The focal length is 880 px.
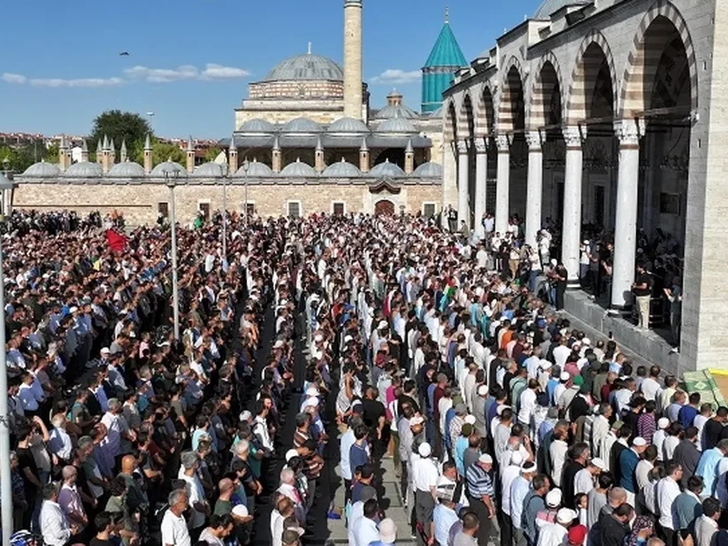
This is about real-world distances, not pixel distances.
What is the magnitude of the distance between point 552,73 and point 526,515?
58.4 feet

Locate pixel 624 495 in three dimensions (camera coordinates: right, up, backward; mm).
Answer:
(2088, -1784, -7099)

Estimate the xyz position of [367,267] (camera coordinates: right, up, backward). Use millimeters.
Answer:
(78, 148, -23088)

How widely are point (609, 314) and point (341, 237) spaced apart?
13.1 m

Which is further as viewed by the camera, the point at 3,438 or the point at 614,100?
the point at 614,100

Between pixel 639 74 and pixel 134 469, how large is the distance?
12.9m

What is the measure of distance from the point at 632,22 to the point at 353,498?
12.4m

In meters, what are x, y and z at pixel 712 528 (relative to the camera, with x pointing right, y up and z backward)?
(2.78, -2.03, -7.07)

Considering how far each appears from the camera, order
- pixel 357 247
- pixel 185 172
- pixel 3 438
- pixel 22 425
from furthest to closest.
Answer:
pixel 185 172 → pixel 357 247 → pixel 22 425 → pixel 3 438

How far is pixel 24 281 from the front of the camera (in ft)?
62.9

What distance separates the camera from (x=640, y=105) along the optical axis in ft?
56.1

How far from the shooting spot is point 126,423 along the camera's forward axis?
360 inches

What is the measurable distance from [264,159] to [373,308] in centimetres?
4686

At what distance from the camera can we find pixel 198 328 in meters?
14.7

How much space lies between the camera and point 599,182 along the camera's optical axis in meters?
27.6

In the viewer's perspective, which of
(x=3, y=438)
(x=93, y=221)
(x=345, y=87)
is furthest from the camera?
(x=345, y=87)

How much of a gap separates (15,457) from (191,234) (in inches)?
955

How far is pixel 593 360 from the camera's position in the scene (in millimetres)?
11762

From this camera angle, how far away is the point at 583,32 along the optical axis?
19.4 m

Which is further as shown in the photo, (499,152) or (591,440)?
(499,152)

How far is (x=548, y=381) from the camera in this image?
11.0 metres

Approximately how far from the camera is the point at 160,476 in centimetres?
865

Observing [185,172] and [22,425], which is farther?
[185,172]
